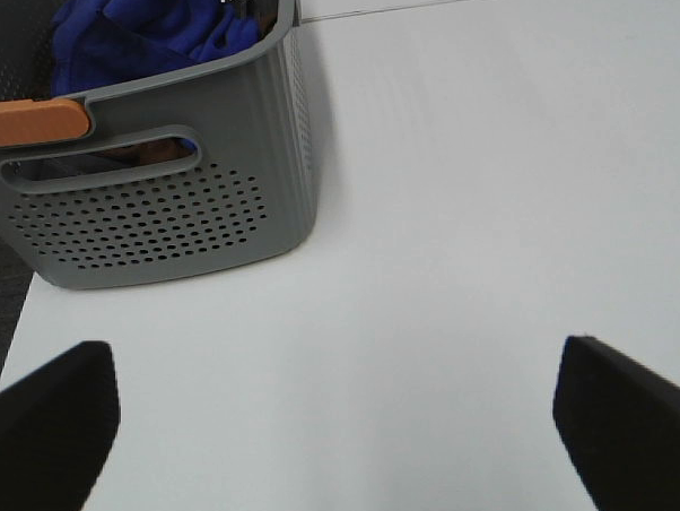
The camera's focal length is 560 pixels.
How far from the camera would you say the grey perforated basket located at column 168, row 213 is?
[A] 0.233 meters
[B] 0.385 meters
B
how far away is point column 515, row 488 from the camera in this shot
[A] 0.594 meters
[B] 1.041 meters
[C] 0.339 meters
C
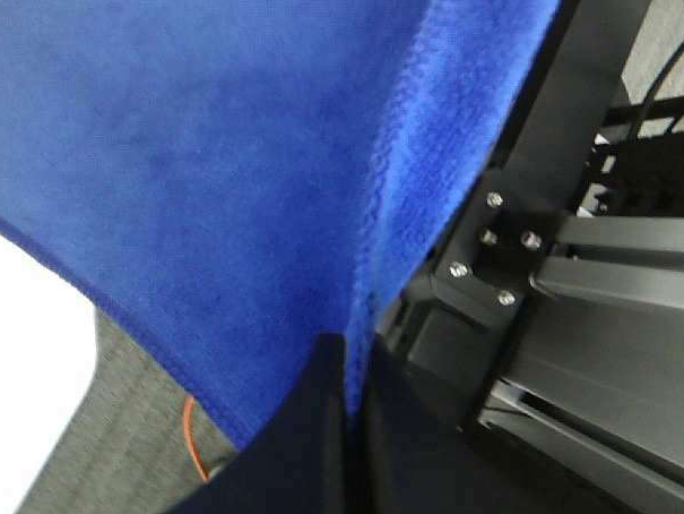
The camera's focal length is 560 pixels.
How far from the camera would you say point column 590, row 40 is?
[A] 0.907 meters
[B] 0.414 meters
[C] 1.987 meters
B
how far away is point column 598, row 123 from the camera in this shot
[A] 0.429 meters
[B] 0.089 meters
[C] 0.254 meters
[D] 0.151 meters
A
